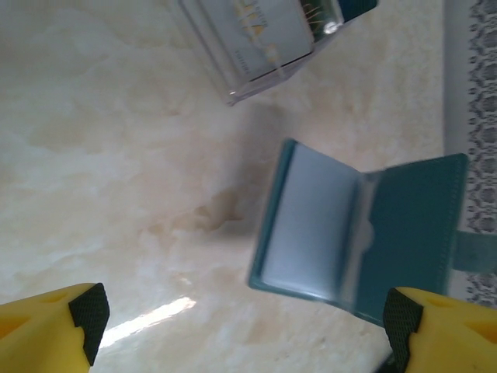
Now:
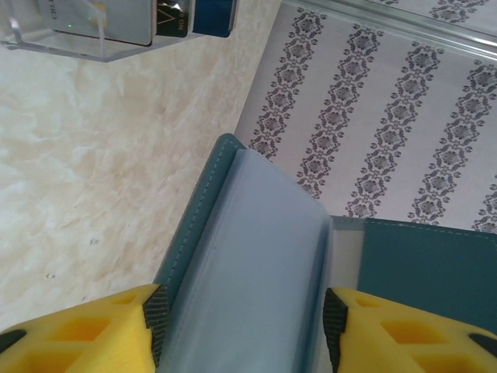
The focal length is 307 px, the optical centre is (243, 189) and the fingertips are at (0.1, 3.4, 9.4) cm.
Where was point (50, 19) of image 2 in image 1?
[245, 75]
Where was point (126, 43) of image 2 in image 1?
[295, 60]
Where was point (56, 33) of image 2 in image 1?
[251, 82]
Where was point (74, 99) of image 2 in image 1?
[278, 125]
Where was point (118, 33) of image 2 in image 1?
[287, 57]
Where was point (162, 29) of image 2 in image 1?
[318, 35]
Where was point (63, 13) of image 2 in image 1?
[252, 66]
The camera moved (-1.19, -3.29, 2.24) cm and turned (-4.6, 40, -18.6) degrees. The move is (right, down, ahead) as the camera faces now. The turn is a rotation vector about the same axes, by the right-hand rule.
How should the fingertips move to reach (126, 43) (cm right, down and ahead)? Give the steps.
In image 1: (295, 60)
Lens distortion: small
Corrected for the turn = (295, 60) rotated by (4.6, -40, 18.6) degrees = (118, 5)
Parallax in y = 5 − 43 = -38 px
Pixels from centre = 5 − 189 = -184 px
Depth = (focal length × move down − pixels from centre × move ahead) ÷ parallax = (307 × (-3.29) − (-184) × 2.24) ÷ (-38) = (-1010.03 − (-412.16)) ÷ (-38) = -597.87 ÷ (-38) = 15.7 cm
Right of the camera ≈ -6.1 cm
Down from the camera ≈ -7.6 cm
From the fingertips = (right, down, depth) − fingertips = (-6.1, -7.6, 15.7) − (0.1, 3.4, 9.4) = (-6.2, -11.0, 6.3) cm
Between the fingers? no
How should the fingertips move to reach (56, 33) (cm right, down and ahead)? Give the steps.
In image 1: (251, 82)
Lens distortion: small, but the shift is too small to rely on once the turn is undone
Depth by eye ≈ 16.5 cm
Right of the camera ≈ -10.2 cm
Down from the camera ≈ -8.5 cm
From the fingertips = (right, down, depth) − fingertips = (-10.2, -8.5, 16.5) − (0.1, 3.4, 9.4) = (-10.3, -11.9, 7.1) cm
Between the fingers? no
